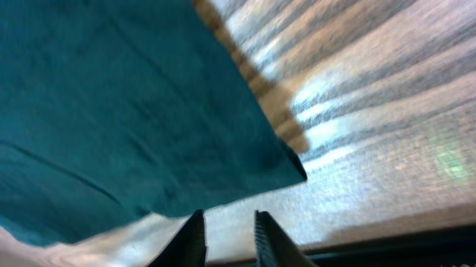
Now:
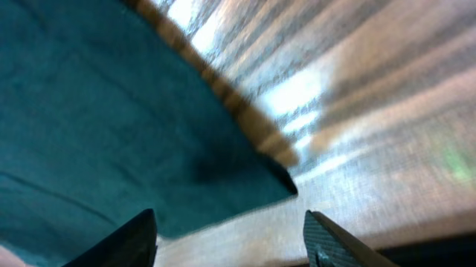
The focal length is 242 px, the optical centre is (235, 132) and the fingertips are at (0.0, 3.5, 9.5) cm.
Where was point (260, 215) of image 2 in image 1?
[264, 200]
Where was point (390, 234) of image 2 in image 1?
[385, 225]
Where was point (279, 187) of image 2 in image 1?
[293, 171]
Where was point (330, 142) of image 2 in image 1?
[343, 130]
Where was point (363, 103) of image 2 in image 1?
[379, 94]
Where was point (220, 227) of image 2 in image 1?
[222, 211]
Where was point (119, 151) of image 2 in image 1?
[137, 127]
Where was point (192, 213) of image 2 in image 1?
[203, 193]
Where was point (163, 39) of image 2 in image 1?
[201, 18]
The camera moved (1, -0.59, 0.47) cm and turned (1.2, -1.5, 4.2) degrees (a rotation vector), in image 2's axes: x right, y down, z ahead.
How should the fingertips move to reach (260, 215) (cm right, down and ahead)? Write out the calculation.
In image 1: (264, 200)
Lens distortion: small
Without the rotation = (264, 200) rotated by (-1.2, 1.5, -4.2) degrees = (276, 203)
Shift in x = 276 - 260 = 16 px
Pixels from centre = 276 - 235 = 41 px
Depth = (focal length · move right - pixels from centre · move ahead) / shift = (242 · 1 - 41 · 0.47) / 16 = (242 - 19.27) / 16 = 222.73 / 16 = 13.9 cm
Right of the camera = (x - centre x) · depth / focal length = (260 - 235) · 13.9 / 242 = 1.4 cm
Down from the camera = (y - centre y) · depth / focal length = (215 - 132) · 13.9 / 242 = 4.8 cm
From the fingertips = (right, down, depth) - fingertips = (1.4, 4.8, 13.9) - (0.0, 3.5, 9.5) = (1.4, 1.3, 4.4) cm
Between the fingers? no
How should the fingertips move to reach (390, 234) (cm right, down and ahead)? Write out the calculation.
In image 1: (385, 225)
Lens distortion: small
Without the rotation = (385, 225) rotated by (-1.2, 1.5, -4.2) degrees = (402, 221)
Shift in y = 221 - 234 = -13 px
Pixels from centre = 221 - 132 = 89 px
Depth = (focal length · move down - pixels from centre · move ahead) / shift = (242 · (-0.59) - 89 · 0.47) / (-13) = (-142.78 - 41.83) / (-13) = -184.61 / (-13) = 14.2 cm
Right of the camera ≈ 9.2 cm
Down from the camera ≈ 6.1 cm
From the fingertips = (right, down, depth) - fingertips = (9.2, 6.1, 14.2) - (0.0, 3.5, 9.5) = (9.2, 2.6, 4.7) cm
Between the fingers? no
